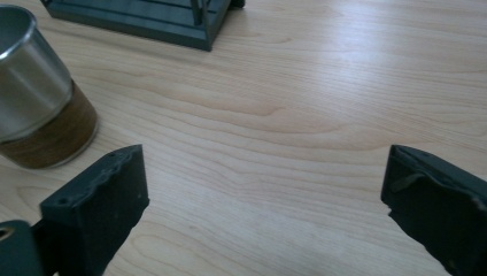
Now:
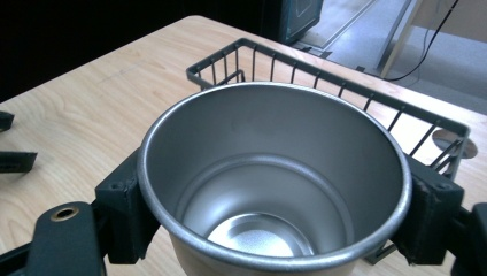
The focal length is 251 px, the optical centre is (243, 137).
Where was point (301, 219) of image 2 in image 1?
out of view
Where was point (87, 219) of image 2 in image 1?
on the gripper
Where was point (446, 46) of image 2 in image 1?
out of view
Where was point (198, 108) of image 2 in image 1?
moved
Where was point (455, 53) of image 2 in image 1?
out of view
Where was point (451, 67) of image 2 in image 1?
out of view
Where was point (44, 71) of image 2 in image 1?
out of view
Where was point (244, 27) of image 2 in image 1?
out of view
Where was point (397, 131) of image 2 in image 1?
out of view
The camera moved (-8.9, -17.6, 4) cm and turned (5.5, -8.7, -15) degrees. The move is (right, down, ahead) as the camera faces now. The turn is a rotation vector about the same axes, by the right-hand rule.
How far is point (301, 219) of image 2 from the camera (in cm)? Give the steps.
In image 1: out of view, so can't triangulate
Estimated depth ≈ 11.2 cm
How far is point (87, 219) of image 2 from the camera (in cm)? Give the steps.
In image 1: it moves with the camera, so can't triangulate
Estimated depth ≈ 5.8 cm
